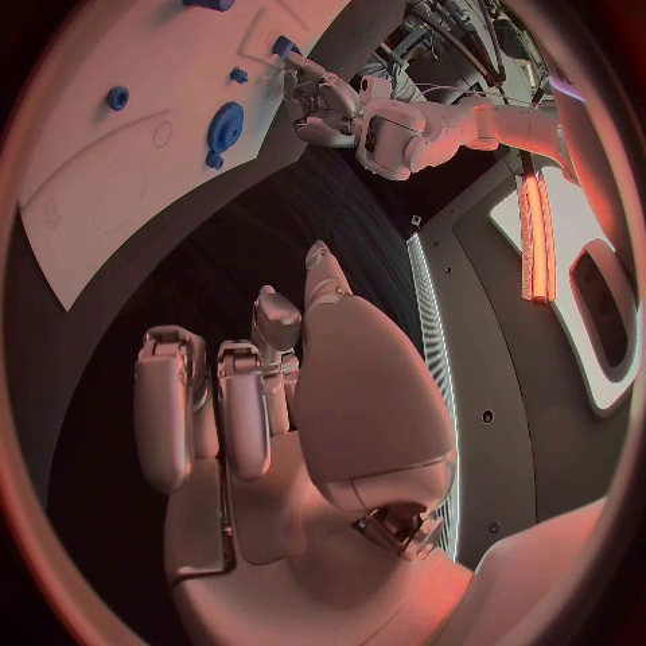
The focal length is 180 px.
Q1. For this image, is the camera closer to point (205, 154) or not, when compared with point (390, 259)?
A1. yes

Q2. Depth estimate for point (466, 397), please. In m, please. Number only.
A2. 1.26

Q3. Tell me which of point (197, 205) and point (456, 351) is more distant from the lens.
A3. point (456, 351)

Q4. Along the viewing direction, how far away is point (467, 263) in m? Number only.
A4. 1.73

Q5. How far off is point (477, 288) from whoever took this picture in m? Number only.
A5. 1.53

